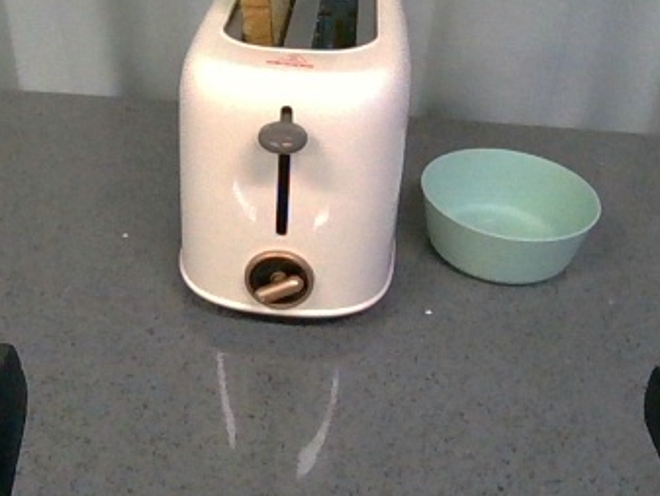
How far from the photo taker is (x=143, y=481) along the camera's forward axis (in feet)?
1.241

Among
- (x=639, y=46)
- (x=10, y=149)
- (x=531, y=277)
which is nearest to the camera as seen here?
(x=531, y=277)

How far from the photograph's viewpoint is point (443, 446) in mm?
414

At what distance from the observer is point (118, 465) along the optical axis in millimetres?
384

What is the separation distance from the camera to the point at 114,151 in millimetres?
656

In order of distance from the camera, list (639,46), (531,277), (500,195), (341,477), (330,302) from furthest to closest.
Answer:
(639,46)
(500,195)
(531,277)
(330,302)
(341,477)

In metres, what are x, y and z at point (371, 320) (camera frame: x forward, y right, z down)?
(0.493, 0.025, 0.045)

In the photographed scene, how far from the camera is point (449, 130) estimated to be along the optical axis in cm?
74.6

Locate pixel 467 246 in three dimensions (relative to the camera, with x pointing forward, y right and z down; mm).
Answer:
(517, 88, -2)

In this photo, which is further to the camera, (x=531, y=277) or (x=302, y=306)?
(x=531, y=277)

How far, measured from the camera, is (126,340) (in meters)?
0.458

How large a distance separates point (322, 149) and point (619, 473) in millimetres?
221

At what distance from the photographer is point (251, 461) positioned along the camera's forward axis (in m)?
0.395

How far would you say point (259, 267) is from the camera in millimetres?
439

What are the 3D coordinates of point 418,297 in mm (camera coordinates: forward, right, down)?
(516, 56, 31)

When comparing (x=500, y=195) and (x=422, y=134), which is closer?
(x=500, y=195)

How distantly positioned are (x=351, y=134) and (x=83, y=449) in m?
0.210

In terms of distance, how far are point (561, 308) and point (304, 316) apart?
0.566 ft

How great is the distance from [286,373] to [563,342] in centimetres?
17.2

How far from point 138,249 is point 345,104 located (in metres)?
0.211

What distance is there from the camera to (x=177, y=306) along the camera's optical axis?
1.599ft

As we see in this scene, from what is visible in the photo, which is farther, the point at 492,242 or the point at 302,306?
the point at 492,242

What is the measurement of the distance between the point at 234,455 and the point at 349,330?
120 millimetres
